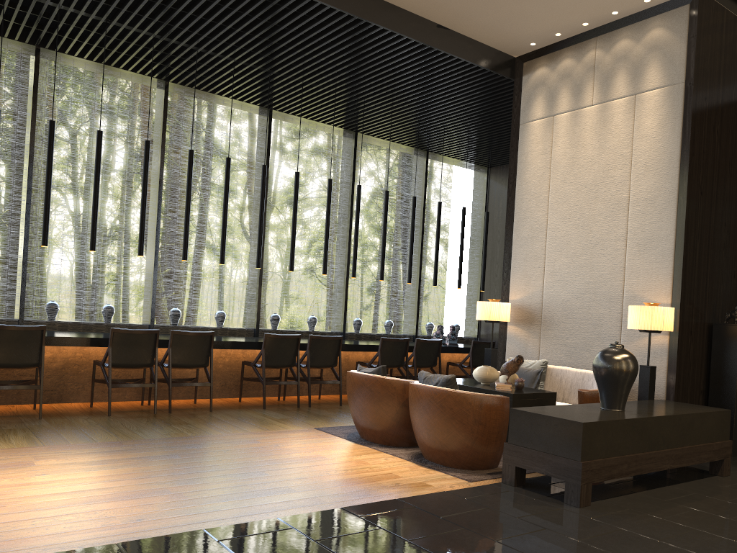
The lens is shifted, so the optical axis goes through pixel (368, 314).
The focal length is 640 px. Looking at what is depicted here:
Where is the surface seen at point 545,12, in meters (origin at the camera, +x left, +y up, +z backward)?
(-1.75, 2.98, -6.30)

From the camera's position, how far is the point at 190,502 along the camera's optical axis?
3527 millimetres

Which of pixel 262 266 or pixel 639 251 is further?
pixel 262 266

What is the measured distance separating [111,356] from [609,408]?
442 cm

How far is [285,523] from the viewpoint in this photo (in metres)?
3.27

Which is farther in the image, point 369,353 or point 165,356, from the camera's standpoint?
point 369,353

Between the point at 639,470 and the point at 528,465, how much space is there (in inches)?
29.7

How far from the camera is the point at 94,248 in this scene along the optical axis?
6652 millimetres

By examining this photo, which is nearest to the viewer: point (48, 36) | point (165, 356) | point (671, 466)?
point (671, 466)

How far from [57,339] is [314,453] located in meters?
2.97

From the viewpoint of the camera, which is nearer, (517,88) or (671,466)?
(671,466)

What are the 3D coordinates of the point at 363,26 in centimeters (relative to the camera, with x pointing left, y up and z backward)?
(5, 286, -634)

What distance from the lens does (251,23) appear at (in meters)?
6.52

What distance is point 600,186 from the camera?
6.44 metres

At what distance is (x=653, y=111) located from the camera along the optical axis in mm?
6026

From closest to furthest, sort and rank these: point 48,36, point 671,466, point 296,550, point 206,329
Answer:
point 296,550
point 671,466
point 48,36
point 206,329

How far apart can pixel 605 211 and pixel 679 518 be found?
3486 millimetres

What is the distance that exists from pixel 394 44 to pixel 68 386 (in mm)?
4933

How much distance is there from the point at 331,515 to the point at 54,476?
177 centimetres

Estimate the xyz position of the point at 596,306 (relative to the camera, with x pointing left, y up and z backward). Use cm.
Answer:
(-229, 8, -641)

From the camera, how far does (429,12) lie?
6448 mm

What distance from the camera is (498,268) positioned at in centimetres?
1148

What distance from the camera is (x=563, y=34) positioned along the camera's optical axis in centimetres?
676
